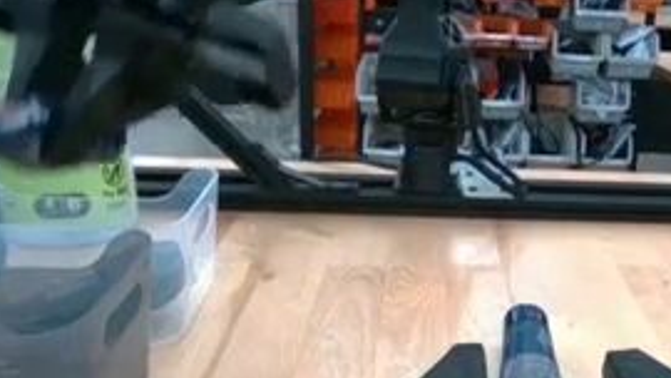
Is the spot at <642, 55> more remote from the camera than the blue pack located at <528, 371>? yes
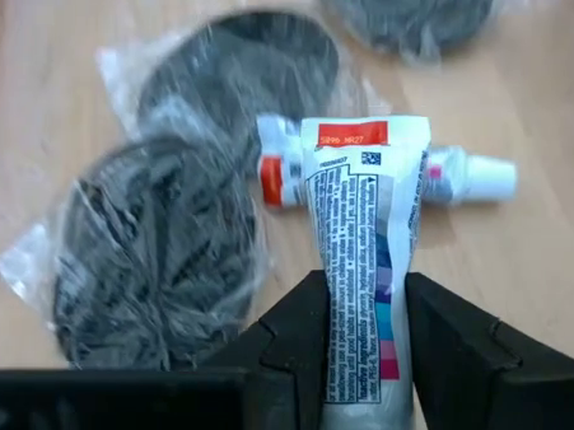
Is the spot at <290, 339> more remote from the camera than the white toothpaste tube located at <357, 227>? no
